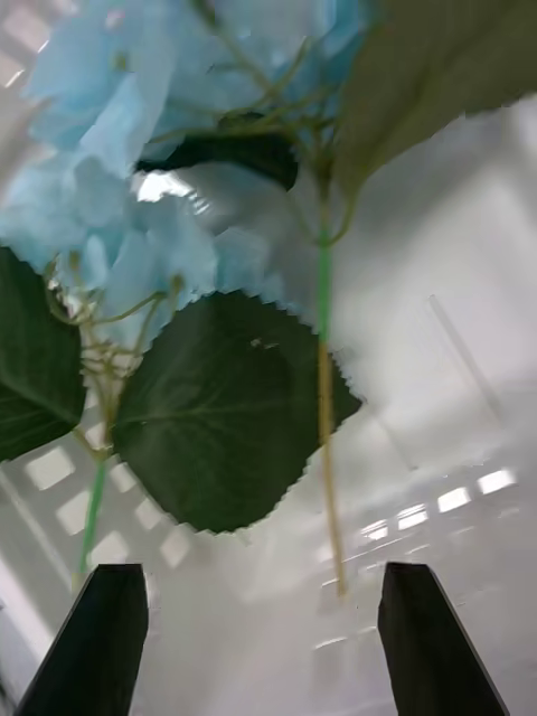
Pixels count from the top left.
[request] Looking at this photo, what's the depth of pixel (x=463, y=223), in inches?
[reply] It's about 7.9 in away.
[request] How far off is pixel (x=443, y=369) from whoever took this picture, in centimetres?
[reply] Approximately 21.6 cm.
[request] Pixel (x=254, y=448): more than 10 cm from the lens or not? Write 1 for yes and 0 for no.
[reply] 1
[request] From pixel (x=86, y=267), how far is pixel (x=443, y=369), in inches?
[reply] Best guess: 6.7 in.
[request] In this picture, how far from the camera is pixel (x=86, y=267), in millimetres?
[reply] I'd say 172 mm.
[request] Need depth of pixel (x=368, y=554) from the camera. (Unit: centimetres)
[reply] Maybe 23.6 cm.
